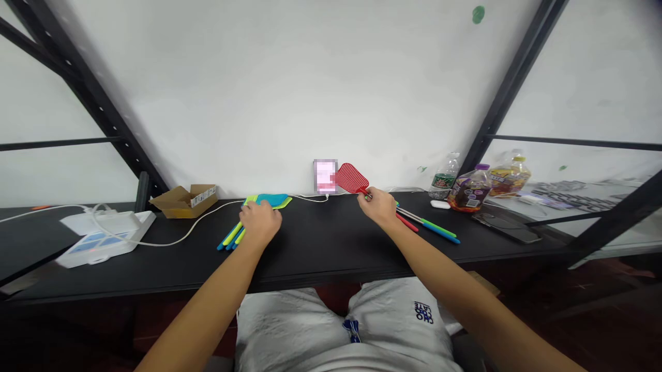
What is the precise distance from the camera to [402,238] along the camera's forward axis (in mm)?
348

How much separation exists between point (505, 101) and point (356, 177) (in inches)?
22.96

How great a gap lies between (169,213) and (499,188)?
1.157m

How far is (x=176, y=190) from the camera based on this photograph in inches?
22.09

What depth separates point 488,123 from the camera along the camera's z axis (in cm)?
56.9

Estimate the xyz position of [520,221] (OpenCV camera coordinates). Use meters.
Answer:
(0.581, 0.143, 0.515)

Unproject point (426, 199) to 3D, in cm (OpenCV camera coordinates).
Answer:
(37.0, 6.6, 66.0)

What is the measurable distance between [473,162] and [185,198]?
108.6 centimetres

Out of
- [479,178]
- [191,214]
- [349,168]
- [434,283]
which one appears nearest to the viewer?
[434,283]

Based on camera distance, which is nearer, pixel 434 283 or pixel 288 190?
pixel 434 283

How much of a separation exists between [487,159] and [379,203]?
24.99 inches

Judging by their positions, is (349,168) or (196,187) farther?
(196,187)

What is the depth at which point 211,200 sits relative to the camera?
1.943 feet

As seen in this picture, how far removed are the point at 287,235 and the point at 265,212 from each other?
6.52 inches

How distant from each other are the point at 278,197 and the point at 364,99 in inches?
20.99

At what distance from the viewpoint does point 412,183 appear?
2.339 ft

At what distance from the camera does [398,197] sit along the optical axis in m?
0.706

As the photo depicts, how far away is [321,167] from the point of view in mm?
602

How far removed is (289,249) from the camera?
0.473m

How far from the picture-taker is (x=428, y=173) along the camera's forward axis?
689 mm

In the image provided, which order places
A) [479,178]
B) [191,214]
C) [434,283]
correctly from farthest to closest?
1. [479,178]
2. [191,214]
3. [434,283]

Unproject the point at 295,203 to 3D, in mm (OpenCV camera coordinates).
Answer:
(-142, 80, 599)
